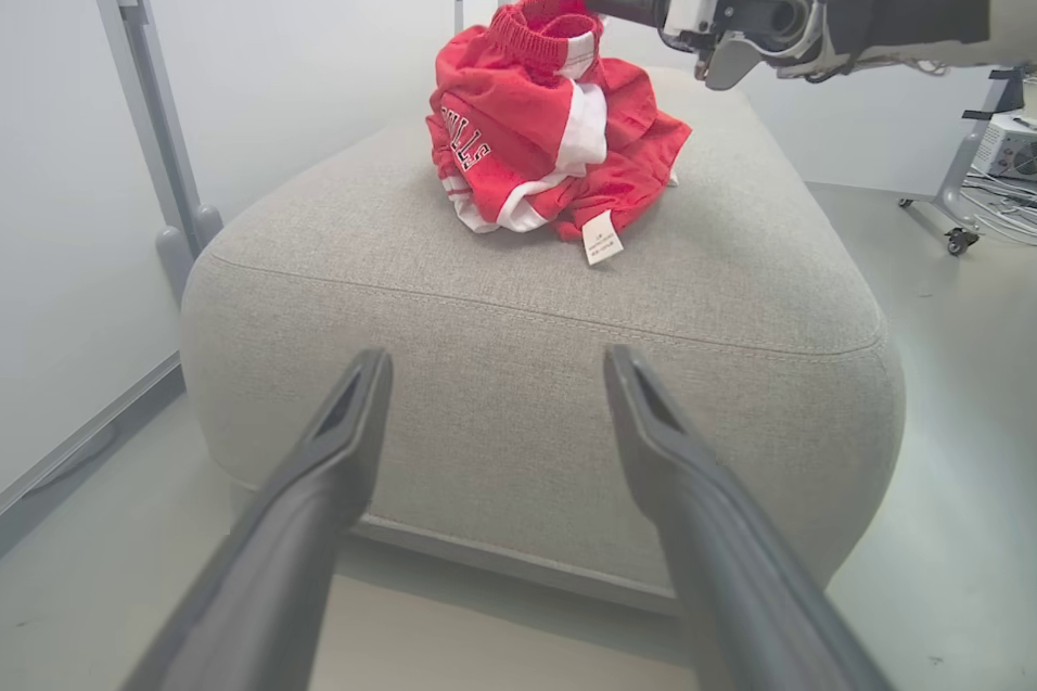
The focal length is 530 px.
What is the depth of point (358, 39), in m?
1.01
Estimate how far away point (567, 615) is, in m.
0.52
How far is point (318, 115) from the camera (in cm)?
93.8
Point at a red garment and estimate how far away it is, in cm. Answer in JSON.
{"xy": [558, 141], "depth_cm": 35.0}
